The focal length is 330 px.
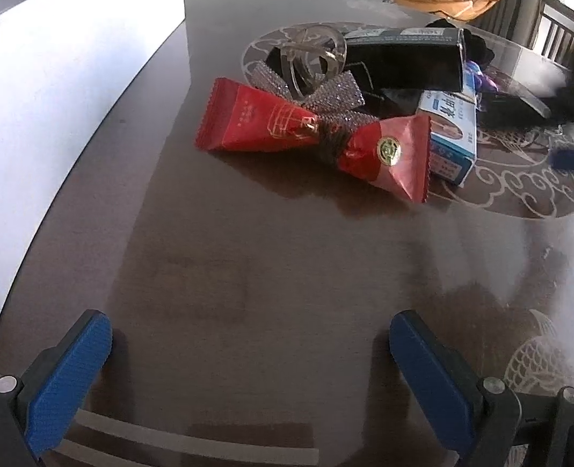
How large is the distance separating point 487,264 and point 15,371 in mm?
234

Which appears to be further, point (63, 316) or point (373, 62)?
point (373, 62)

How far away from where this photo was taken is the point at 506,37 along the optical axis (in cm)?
200.5

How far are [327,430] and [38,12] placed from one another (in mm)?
225

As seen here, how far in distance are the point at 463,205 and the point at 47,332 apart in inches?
9.09

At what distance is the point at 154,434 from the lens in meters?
0.095

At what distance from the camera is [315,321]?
130 millimetres

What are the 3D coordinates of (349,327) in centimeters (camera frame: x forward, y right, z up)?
(12.9, 2.6, -3.8)

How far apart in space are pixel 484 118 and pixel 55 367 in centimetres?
31.2

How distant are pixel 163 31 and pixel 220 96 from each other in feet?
0.628

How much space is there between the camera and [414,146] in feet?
0.530

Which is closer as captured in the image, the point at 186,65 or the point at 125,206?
the point at 125,206

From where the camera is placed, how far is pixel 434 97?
199mm

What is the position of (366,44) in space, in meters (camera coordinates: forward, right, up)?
(0.190, 0.056, 0.123)

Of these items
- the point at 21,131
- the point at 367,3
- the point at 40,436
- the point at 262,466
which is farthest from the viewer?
the point at 367,3

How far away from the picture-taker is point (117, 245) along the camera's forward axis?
0.144 m

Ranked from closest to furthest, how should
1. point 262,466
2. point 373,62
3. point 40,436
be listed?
point 40,436 → point 262,466 → point 373,62

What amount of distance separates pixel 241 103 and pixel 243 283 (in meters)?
0.103

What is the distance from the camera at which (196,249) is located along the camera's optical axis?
14.9 centimetres

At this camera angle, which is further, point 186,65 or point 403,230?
point 186,65

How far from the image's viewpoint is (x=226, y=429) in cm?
10.0

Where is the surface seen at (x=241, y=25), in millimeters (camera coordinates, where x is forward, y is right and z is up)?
(354, -51, 260)

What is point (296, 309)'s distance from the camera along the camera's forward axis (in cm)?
13.4
